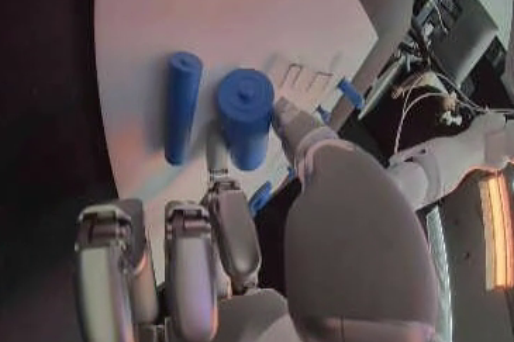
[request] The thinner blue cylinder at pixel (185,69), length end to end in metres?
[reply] Looks like 0.049 m.
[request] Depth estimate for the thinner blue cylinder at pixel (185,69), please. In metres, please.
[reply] Approximately 0.068 m.
